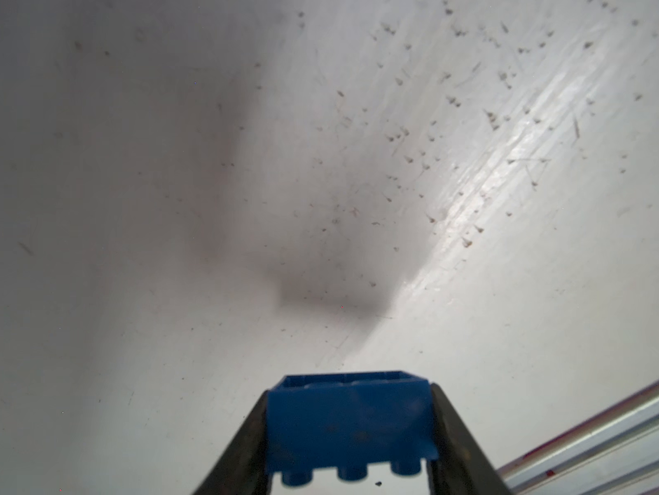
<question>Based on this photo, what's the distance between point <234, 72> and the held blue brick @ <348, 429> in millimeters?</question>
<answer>109</answer>
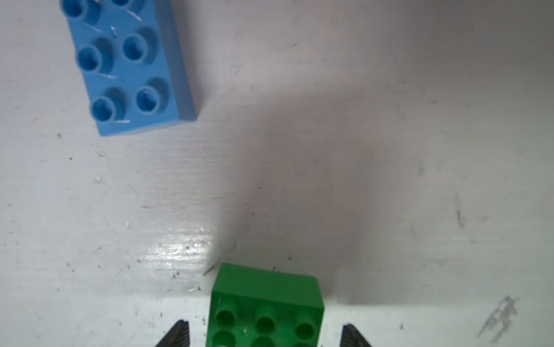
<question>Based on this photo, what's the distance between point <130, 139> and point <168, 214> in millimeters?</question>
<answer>37</answer>
